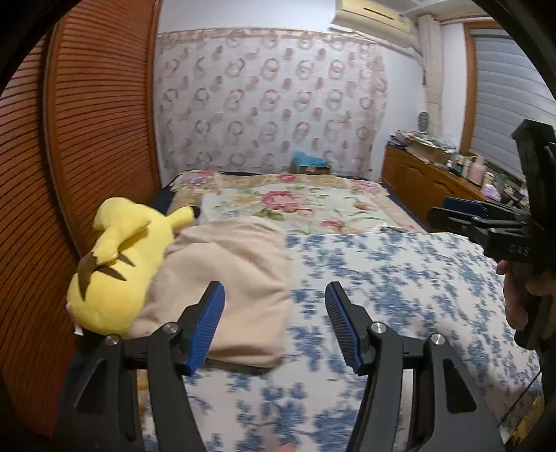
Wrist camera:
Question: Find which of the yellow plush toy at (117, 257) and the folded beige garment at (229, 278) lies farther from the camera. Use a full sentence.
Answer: Of the yellow plush toy at (117, 257) and the folded beige garment at (229, 278), the more distant from the viewpoint is the yellow plush toy.

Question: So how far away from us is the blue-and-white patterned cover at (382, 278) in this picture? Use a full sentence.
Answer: From the lens, the blue-and-white patterned cover at (382, 278) is about 28.6 centimeters away.

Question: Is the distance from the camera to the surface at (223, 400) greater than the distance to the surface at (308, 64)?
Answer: No

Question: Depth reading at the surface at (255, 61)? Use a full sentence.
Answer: From the lens, the surface at (255, 61) is about 148.6 centimeters away.

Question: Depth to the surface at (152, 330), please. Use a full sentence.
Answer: The range from the camera to the surface at (152, 330) is 17.3 centimeters.

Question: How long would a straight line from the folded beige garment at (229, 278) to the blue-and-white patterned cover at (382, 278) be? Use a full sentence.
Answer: In the real scene, the folded beige garment at (229, 278) and the blue-and-white patterned cover at (382, 278) are separated by 21.9 centimeters, point to point.

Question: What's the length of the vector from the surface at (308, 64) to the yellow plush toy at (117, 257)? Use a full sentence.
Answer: The direct distance between the surface at (308, 64) and the yellow plush toy at (117, 257) works out to 208.0 centimeters.

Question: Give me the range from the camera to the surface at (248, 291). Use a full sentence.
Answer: The surface at (248, 291) has a depth from the camera of 21.7 centimeters.

